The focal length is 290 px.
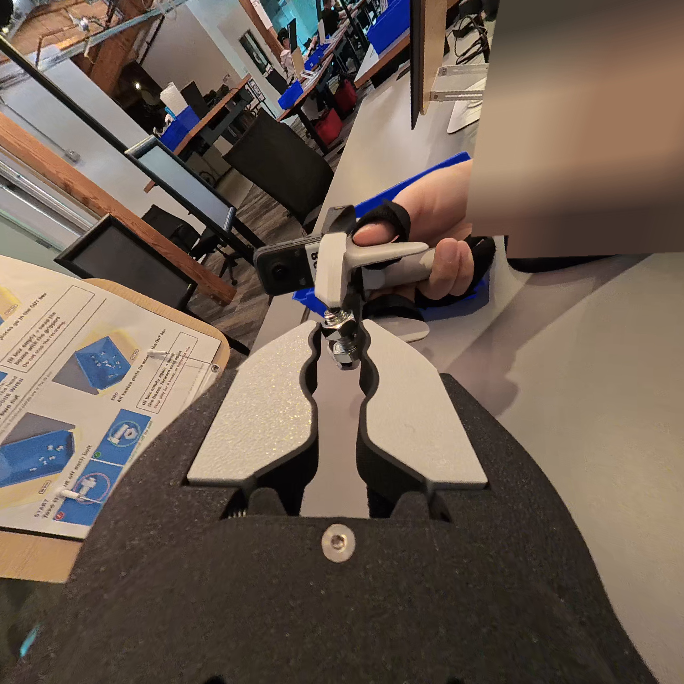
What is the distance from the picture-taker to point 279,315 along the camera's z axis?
2.374 feet

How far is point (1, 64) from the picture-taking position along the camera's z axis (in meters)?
3.259

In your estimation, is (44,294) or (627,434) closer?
(627,434)

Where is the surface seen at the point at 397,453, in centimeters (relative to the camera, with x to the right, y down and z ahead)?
(1.3, 2.7, 6.9)

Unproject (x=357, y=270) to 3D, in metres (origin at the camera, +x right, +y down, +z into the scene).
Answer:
(0.012, -0.055, 0.220)

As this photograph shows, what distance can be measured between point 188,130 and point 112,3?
4378 mm

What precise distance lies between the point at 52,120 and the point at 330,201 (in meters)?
5.288

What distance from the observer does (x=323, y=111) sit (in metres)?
4.352

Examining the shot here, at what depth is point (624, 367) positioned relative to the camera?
0.261 m

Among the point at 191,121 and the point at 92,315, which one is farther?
the point at 191,121

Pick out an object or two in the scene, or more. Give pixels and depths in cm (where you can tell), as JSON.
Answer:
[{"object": "printed instruction sheet", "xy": [96, 388], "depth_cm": 36.8}, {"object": "blue bin", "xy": [388, 198]}, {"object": "pale grey table", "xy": [577, 388], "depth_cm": 27.3}, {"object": "wooden board", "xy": [190, 322], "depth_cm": 46.8}]

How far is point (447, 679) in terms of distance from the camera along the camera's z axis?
0.037 meters

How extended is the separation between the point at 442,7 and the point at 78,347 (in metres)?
1.078

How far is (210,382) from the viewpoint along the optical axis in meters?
0.429

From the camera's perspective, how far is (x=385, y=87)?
1444 mm

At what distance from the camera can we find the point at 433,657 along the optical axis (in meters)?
0.038

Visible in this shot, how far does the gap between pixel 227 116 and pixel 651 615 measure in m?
3.099
